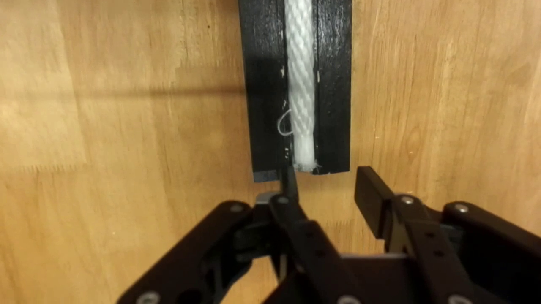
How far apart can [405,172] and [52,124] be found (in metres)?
0.300

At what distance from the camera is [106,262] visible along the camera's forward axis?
0.280 meters

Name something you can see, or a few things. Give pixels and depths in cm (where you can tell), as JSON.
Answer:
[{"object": "black board", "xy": [334, 105], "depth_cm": 20.0}, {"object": "loose thread", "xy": [279, 123]}]

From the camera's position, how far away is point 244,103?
252mm

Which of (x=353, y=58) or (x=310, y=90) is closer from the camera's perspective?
(x=310, y=90)

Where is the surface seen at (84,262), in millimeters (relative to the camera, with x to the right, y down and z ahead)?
(-167, 98, 277)

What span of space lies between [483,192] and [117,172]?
337 millimetres

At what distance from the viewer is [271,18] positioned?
0.596 feet

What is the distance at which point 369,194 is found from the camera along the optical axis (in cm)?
15.2

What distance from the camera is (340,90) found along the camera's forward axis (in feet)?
0.647

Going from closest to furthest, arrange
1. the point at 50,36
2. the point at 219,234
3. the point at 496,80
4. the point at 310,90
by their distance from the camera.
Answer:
1. the point at 219,234
2. the point at 310,90
3. the point at 50,36
4. the point at 496,80

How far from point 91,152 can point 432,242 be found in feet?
0.822

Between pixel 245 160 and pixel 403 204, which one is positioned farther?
pixel 245 160

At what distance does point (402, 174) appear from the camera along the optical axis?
28.6 cm

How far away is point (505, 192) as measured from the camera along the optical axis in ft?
0.998

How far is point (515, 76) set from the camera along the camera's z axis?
0.270 m

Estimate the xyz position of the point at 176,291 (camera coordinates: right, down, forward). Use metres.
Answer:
(-0.024, 0.036, 0.080)

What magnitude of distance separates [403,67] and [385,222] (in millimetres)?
170
